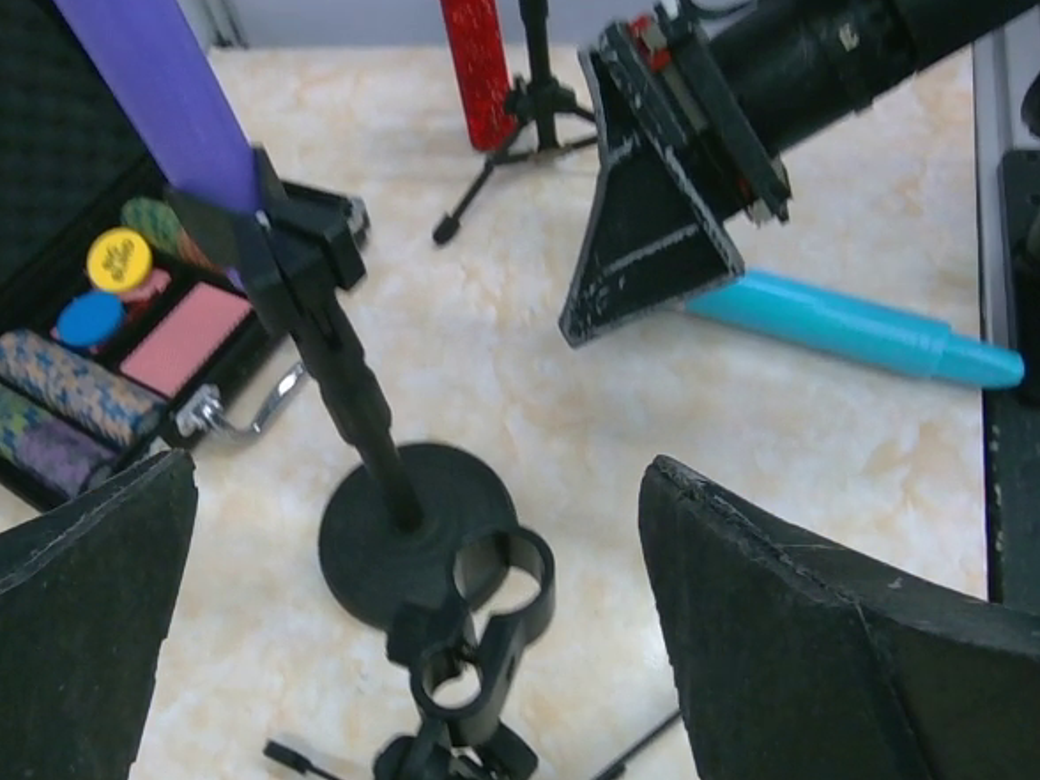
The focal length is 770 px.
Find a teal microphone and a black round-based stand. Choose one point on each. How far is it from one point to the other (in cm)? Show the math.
Teal microphone: at (779, 306), depth ≈ 42.7 cm
Black round-based stand: at (388, 561), depth ≈ 40.0 cm
Difference across the image ≈ 25.7 cm
Depth difference = 42.7 − 40.0 = 2.7 cm
Straight-line distance = √(difference across the image² + depth difference²) = √(25.7² + 2.7²) = 25.8 cm
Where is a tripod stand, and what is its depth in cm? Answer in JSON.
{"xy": [538, 98], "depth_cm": 53.4}
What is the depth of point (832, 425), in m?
0.407
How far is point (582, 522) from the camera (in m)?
0.407
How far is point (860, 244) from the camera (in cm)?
47.6
